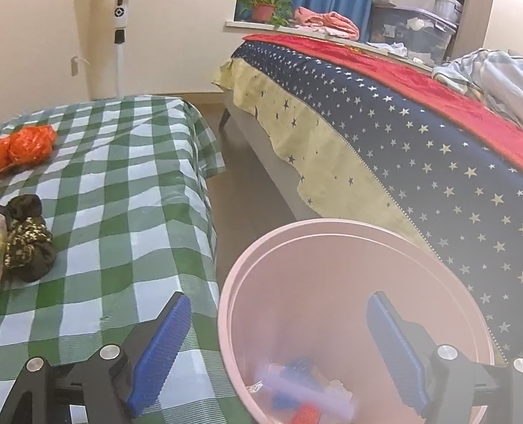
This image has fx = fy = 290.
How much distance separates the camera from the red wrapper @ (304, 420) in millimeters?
Maybe 319 millimeters.
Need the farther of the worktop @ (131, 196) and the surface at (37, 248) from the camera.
That's the worktop @ (131, 196).
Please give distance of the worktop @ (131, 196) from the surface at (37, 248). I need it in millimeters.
Close to 107 millimeters.
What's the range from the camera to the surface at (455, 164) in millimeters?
It's about 239 millimeters away.
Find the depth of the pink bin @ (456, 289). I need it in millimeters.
Close to 236 millimeters.
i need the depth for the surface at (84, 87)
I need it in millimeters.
1134 millimeters or so.
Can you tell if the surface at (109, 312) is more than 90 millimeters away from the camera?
Yes
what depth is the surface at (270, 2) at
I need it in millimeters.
Estimated at 1403 millimeters.
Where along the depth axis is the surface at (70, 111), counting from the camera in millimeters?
It's roughly 432 millimeters from the lens.
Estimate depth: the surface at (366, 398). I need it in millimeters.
Roughly 325 millimeters.
